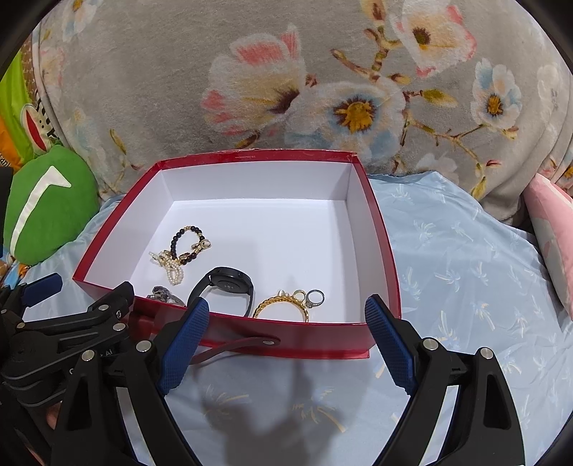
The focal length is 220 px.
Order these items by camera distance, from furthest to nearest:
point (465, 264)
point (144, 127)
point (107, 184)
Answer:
point (107, 184) > point (144, 127) > point (465, 264)

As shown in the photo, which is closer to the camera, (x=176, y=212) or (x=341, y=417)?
(x=341, y=417)

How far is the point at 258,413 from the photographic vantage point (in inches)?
6.16

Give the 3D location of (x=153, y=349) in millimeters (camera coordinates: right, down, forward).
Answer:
(-50, 40, 65)

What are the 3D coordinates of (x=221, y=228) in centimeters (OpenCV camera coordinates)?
(-10.0, -1.8, 32.6)

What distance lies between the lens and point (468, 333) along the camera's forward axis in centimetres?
19.6

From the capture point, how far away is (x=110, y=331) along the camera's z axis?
0.252ft

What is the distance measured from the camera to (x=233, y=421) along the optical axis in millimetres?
149

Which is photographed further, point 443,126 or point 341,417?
point 443,126

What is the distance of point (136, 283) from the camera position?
0.261 metres

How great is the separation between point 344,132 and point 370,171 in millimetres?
108

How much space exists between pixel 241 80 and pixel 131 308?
341 millimetres

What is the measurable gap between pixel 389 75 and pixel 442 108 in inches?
4.81

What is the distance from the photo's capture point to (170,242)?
31.2 centimetres

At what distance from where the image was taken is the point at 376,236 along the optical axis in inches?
8.18

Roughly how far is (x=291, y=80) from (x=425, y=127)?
10.10 inches

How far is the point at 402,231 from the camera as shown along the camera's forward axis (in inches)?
12.67
